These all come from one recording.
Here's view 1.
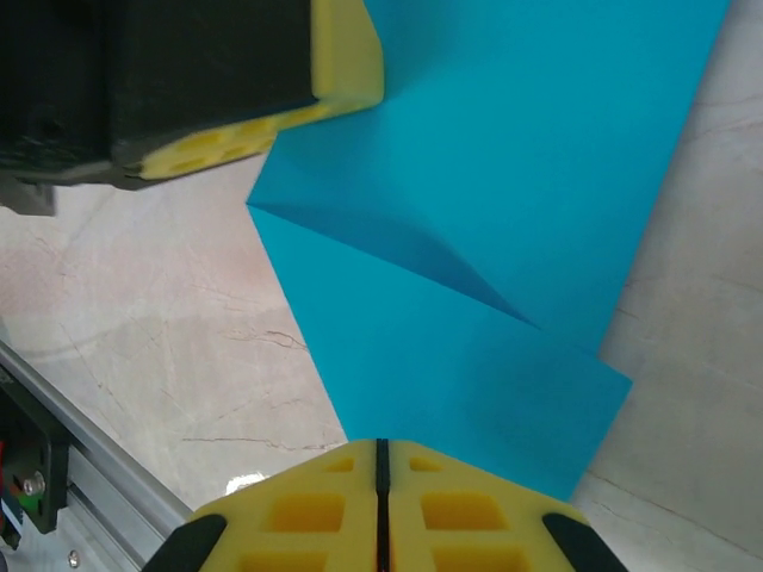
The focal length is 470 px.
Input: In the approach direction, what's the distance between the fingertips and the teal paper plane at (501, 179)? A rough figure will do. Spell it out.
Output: Four centimetres
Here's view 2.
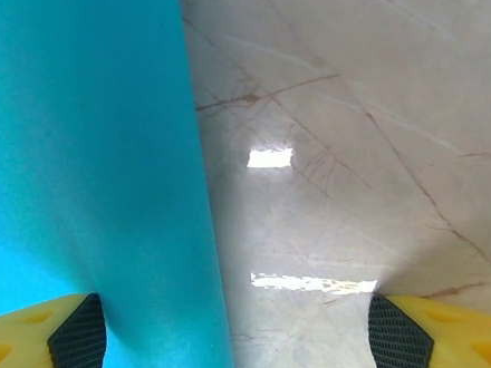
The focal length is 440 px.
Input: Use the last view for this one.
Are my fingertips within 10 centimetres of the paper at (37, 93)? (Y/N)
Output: Y
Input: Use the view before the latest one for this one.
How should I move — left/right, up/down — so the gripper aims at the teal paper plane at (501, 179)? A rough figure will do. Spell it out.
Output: Three centimetres to the right, five centimetres up
